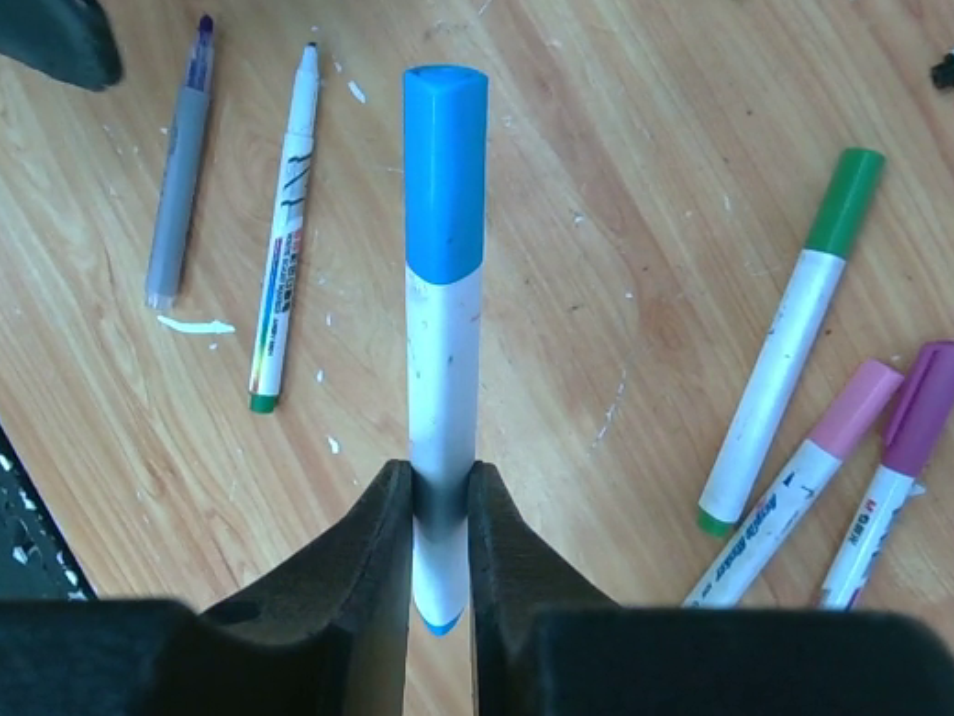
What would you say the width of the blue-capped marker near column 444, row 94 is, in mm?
12 millimetres

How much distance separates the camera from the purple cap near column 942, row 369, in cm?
20.2 centimetres

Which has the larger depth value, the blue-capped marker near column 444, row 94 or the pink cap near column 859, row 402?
the pink cap

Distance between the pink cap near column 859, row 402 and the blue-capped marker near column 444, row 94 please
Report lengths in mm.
170 millimetres

